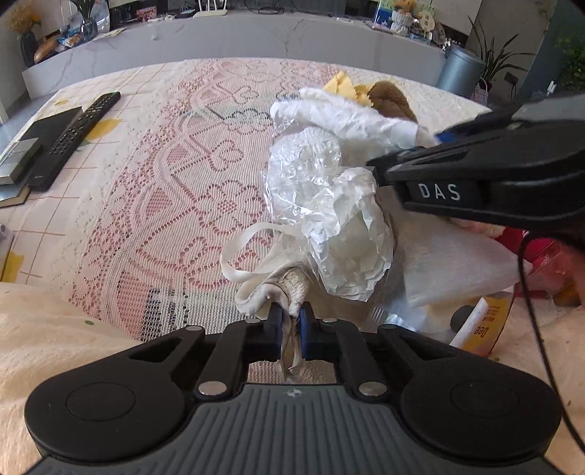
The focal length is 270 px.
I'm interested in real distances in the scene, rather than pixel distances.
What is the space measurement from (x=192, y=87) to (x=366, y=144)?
34.2cm

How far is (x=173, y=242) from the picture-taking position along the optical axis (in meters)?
0.211

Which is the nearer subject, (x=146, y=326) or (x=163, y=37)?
(x=146, y=326)

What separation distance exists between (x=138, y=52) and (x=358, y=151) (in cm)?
183.8

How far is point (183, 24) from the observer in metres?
1.077

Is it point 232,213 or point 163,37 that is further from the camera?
point 163,37

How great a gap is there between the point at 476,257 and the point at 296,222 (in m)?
0.116

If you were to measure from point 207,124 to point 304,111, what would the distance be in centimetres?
19.8

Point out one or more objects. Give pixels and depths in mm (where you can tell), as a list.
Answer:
- black remote (73, 139): 259 mm
- thin cream fabric strip (288, 292): 135 mm
- pink-and-cream lace cloth (153, 190)

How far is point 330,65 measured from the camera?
443mm

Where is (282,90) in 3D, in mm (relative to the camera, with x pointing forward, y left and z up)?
(357, 18, 230)

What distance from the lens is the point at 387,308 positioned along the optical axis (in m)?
0.162

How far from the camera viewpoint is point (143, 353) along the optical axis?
0.233 ft

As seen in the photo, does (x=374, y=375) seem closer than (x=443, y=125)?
Yes

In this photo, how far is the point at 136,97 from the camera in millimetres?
336

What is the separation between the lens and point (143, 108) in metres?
0.318

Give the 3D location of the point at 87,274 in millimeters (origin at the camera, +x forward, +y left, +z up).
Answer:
(183, 179, -25)

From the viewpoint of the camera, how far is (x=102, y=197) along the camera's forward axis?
22.7 centimetres
